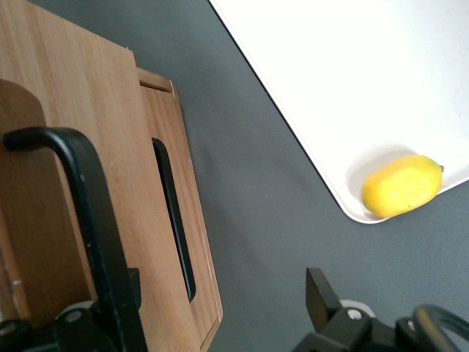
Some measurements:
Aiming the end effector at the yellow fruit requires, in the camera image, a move up.
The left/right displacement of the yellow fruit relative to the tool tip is 17.9 centimetres right.
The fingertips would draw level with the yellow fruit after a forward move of 13.2 centimetres.
